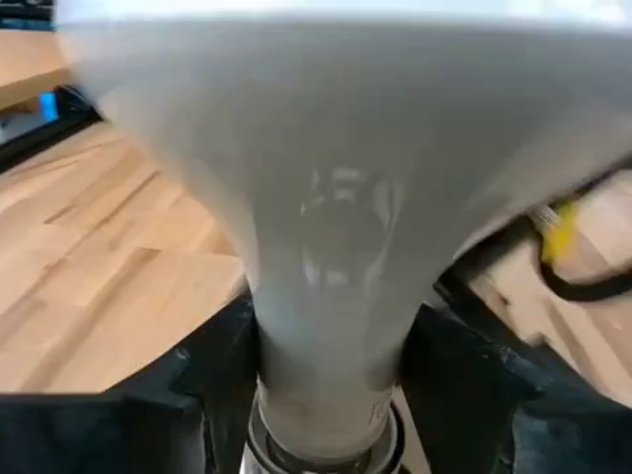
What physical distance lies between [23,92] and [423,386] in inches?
29.31

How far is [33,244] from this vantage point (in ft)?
1.075

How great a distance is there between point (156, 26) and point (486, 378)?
6.5cm

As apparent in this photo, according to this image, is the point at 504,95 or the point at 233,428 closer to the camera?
the point at 504,95

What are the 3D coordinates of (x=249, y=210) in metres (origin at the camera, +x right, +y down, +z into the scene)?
(-0.009, -0.004, 0.059)

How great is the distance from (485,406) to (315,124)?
4.8 centimetres

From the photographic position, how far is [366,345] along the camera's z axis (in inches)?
3.09

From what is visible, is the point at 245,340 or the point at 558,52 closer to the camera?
the point at 558,52

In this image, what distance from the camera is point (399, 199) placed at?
0.181ft

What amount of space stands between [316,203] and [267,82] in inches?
0.65

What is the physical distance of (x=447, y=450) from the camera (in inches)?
3.02

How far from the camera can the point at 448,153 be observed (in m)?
0.051

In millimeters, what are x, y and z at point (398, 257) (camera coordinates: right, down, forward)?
(12, 3, 63)

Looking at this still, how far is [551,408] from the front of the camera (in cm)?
5.7

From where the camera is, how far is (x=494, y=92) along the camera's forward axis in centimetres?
4.8

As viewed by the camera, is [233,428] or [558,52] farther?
[233,428]

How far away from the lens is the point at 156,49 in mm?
48

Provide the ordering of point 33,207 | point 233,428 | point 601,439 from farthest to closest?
point 33,207, point 233,428, point 601,439

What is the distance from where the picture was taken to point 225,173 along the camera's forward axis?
5.6cm

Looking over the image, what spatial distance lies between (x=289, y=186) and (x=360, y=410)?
0.059 m

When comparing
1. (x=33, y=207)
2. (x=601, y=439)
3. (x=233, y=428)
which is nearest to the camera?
(x=601, y=439)

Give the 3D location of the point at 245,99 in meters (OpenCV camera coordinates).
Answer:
(-0.008, -0.016, 0.049)
